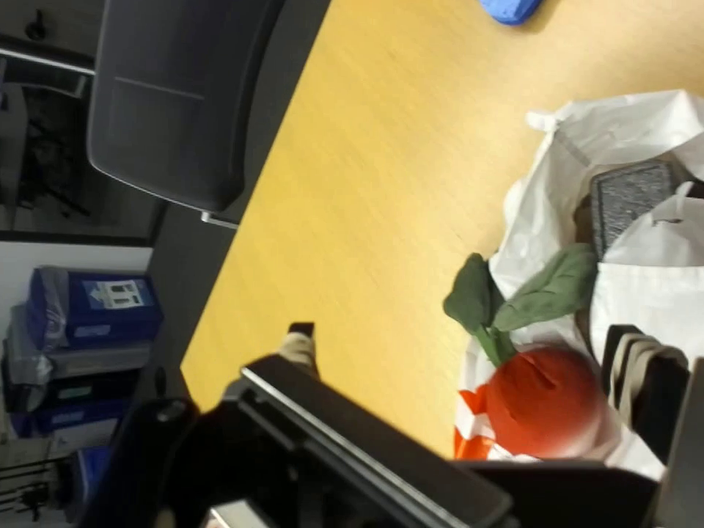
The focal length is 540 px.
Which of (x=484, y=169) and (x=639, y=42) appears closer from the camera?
(x=639, y=42)

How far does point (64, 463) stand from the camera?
4.51 metres

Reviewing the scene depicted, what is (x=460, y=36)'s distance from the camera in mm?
556

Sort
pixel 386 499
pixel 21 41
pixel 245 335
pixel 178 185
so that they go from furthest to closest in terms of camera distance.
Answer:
pixel 21 41 → pixel 178 185 → pixel 245 335 → pixel 386 499

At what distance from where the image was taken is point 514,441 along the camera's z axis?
0.39m

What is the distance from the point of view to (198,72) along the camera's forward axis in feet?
3.38

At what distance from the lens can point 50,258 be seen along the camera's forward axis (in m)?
3.92

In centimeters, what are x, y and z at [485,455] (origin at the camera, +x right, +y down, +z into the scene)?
(11.7, 16.7, 46.7)

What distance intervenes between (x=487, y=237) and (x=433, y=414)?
7.89 inches

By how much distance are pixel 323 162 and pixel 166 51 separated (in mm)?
459

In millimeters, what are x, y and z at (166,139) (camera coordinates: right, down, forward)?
(-349, -234, 1021)

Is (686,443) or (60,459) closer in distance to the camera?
(686,443)

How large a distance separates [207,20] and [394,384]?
768 mm

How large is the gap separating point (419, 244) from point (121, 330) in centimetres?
395.3

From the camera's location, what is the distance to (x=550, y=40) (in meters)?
0.47

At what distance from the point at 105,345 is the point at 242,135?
351.7 centimetres

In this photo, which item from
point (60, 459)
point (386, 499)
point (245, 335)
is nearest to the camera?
point (386, 499)

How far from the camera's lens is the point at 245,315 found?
35.79 inches

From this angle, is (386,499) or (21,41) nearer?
(386,499)

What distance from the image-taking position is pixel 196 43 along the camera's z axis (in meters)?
1.01

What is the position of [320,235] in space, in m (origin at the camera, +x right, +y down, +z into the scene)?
(-0.043, -0.040, 0.743)

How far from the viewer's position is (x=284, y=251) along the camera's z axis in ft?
2.68

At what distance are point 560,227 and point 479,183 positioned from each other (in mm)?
144
